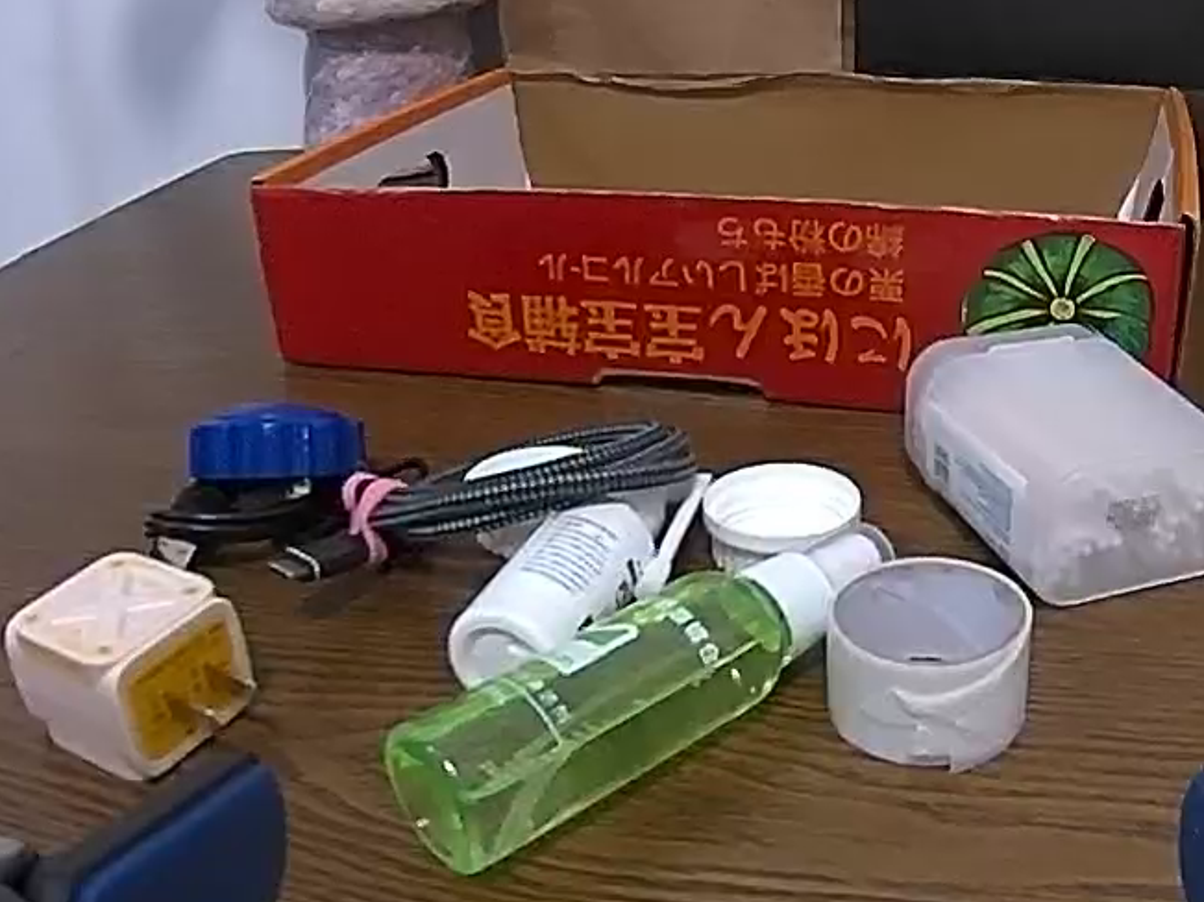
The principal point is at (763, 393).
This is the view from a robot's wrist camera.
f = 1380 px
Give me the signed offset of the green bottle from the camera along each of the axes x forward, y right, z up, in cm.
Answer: [27.1, -1.9, -4.7]
